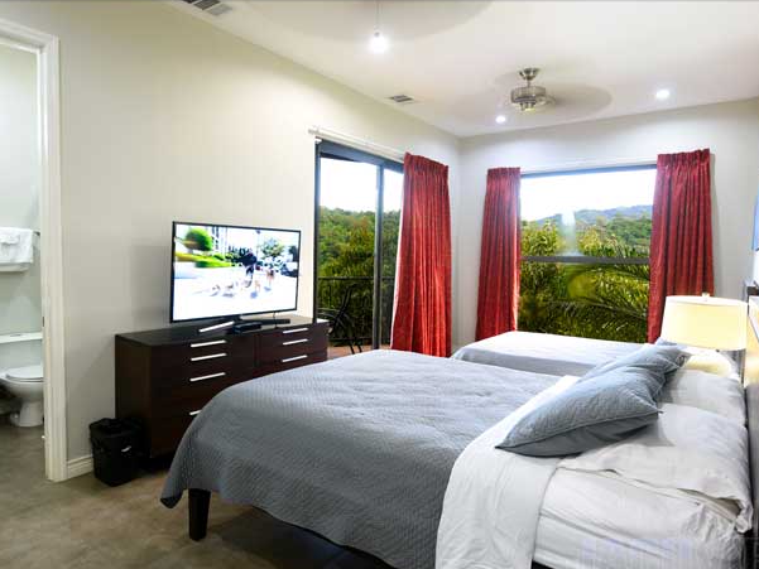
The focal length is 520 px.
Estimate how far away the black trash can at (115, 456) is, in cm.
279.5
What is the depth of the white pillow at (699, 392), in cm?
204.5
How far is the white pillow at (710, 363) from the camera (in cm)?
270.9
